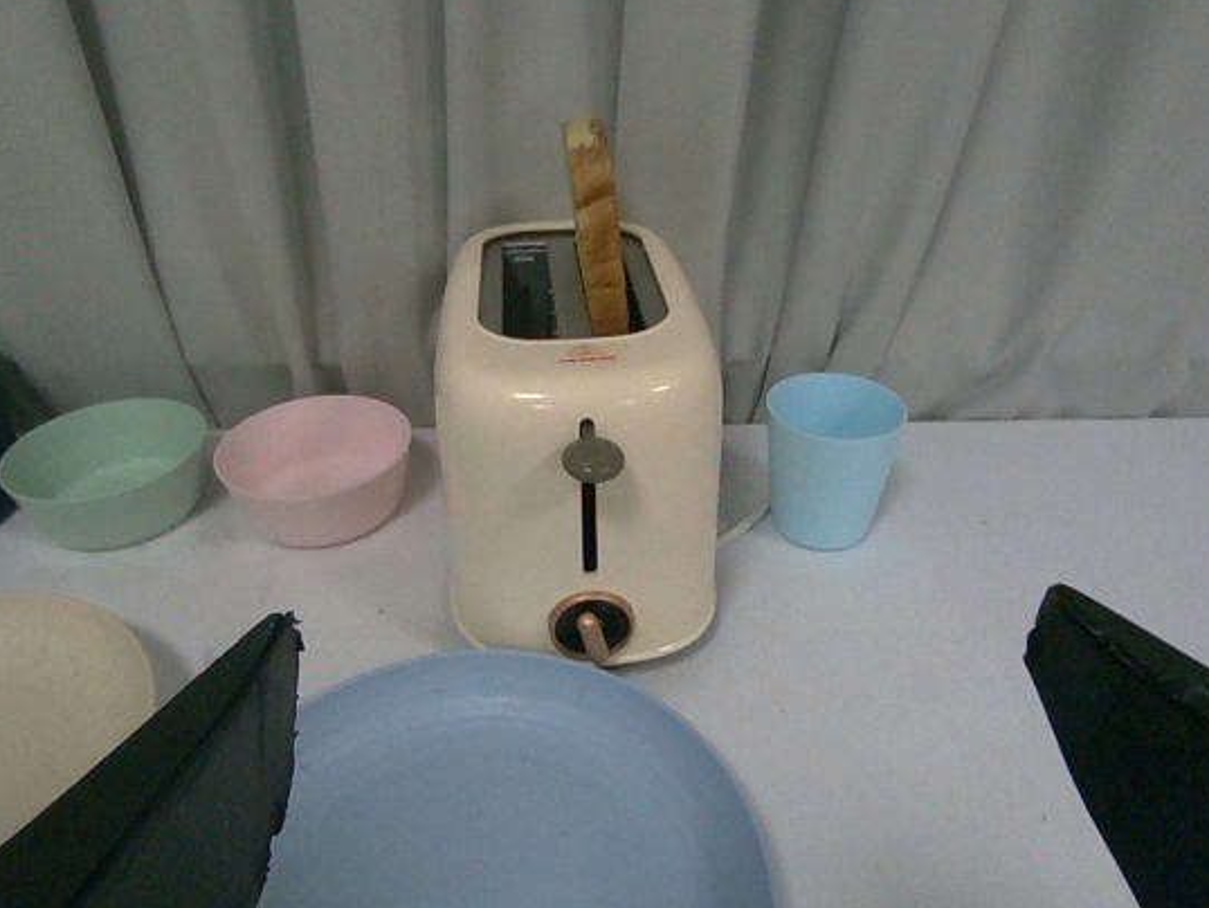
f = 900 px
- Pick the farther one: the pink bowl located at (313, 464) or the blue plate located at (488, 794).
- The pink bowl
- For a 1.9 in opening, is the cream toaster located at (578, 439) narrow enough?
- Nope
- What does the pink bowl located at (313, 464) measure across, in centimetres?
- Around 11 cm
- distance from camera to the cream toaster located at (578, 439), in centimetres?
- Around 36 cm
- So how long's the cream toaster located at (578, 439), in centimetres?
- Around 20 cm
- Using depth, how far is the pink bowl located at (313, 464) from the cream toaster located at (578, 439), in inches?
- Around 11 in
